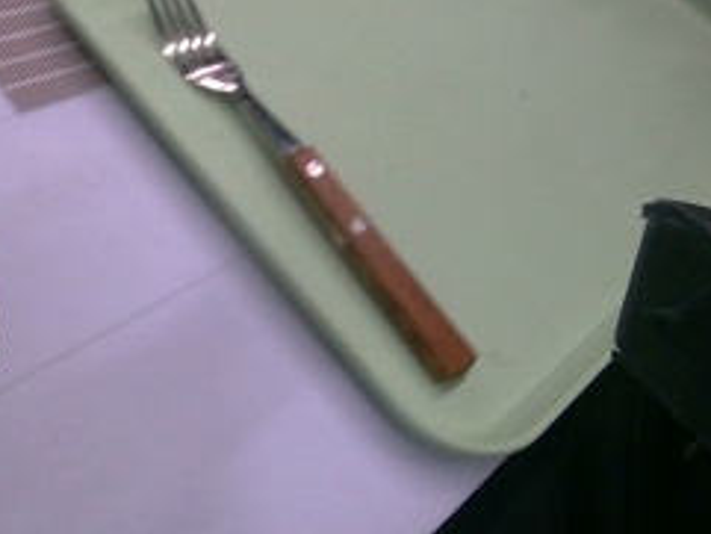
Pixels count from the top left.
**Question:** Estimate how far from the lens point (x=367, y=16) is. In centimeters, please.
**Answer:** 32.0 centimeters

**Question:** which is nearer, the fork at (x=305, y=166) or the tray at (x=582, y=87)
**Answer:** The fork

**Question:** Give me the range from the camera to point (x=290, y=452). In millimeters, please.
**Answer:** 192 millimeters

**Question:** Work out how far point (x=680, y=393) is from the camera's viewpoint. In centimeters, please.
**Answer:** 8.5 centimeters

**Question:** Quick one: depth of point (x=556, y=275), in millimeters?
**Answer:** 271 millimeters

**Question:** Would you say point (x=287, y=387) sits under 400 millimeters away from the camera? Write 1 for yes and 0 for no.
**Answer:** 1

